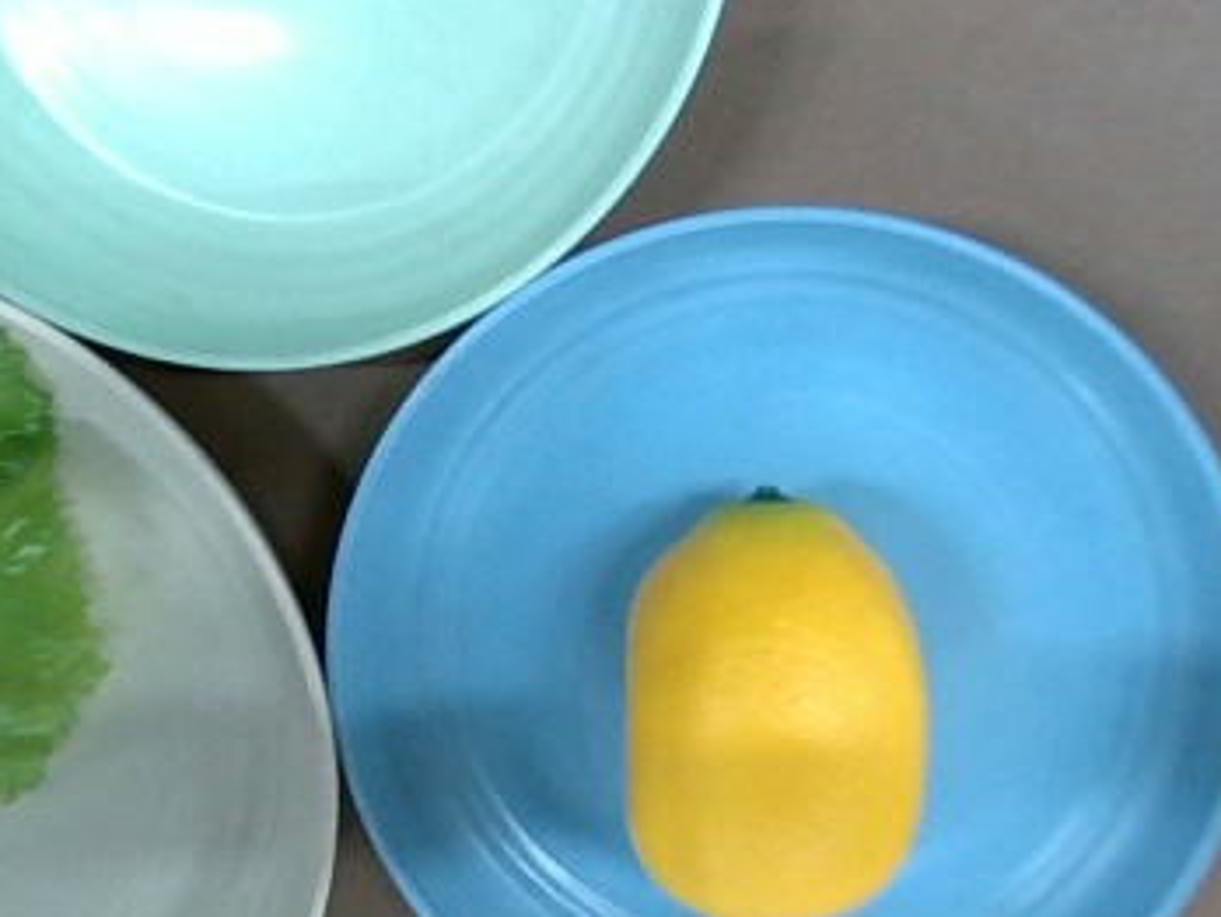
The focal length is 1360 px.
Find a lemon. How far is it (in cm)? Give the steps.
Pixel: (774, 712)
Opposite edges: (627, 717), (925, 717)
Size in the image = 925 - 627 = 298 px
Physical size ≈ 5.8 cm
Depth = focal length × physical size / size in the image = 1360 × 5.8 / 298 = 26.5 cm
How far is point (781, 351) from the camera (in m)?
0.289
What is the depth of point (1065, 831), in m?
0.308
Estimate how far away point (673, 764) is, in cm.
25.7
